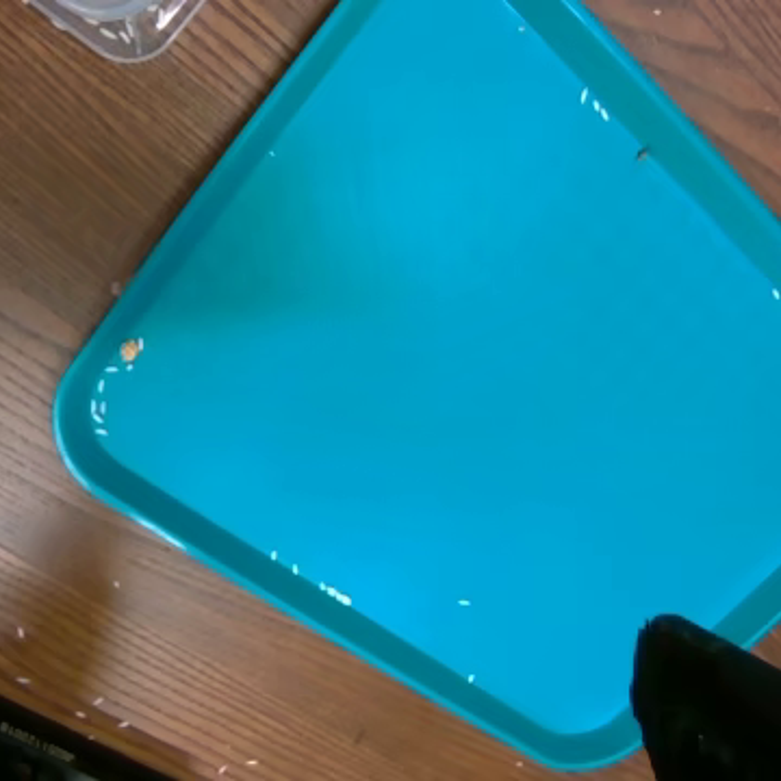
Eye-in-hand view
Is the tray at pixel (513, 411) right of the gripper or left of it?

Right

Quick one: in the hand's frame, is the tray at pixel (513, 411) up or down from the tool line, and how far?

Down: 9.6 cm

